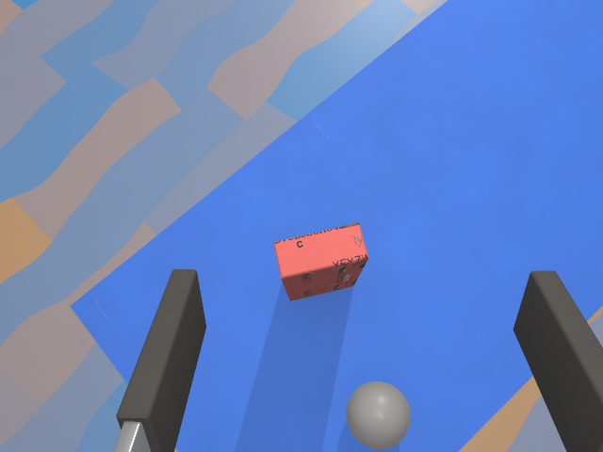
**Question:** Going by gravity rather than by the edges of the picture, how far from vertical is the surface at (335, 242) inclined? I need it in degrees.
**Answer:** 90

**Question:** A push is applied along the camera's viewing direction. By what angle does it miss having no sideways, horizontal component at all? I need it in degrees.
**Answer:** 15

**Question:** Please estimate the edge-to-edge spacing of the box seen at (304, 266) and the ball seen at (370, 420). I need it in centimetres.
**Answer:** 6.4

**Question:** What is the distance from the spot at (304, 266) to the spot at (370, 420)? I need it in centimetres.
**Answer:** 10.9

